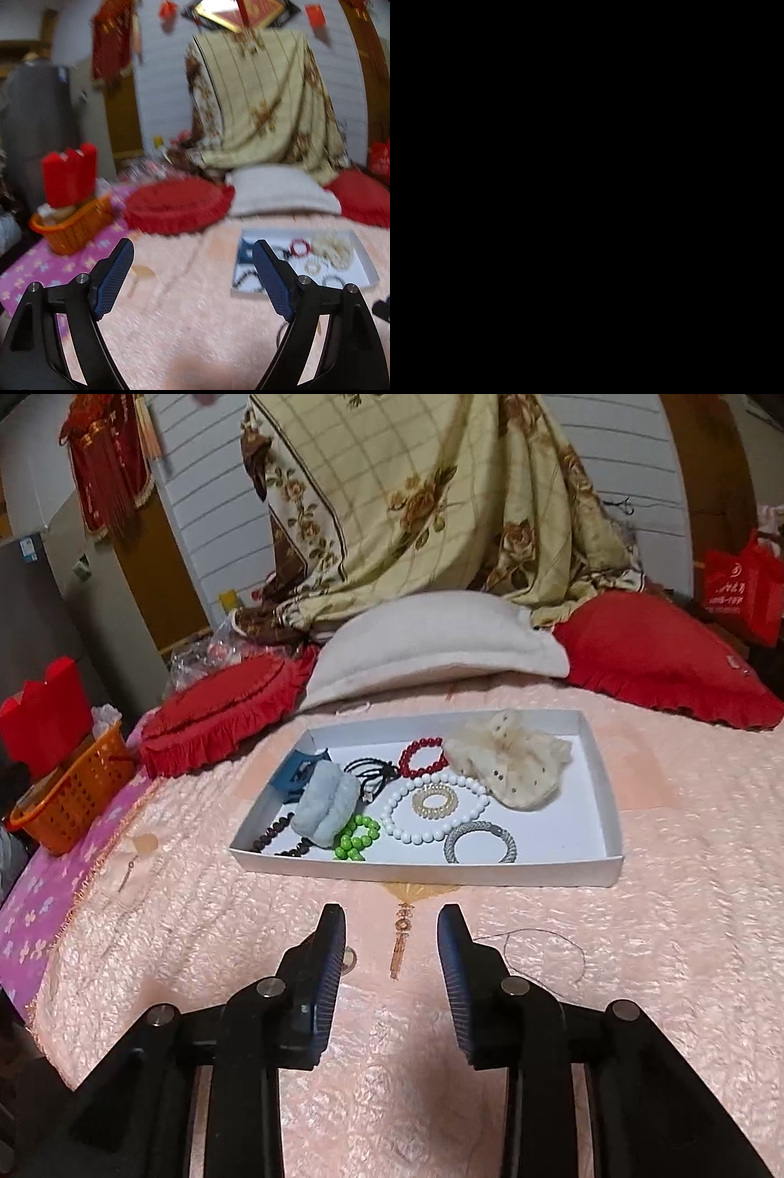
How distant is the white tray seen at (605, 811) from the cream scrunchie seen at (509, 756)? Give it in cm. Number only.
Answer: 10.3
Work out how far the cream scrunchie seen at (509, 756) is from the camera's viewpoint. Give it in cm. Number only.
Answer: 33.6
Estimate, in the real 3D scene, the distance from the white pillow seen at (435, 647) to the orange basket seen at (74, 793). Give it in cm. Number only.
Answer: 68.3
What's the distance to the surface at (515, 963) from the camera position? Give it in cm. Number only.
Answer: 21.5
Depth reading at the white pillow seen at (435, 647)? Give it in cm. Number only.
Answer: 49.4
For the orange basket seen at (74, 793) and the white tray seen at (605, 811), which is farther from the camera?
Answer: orange basket
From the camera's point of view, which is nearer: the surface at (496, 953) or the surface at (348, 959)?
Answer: surface at (496, 953)
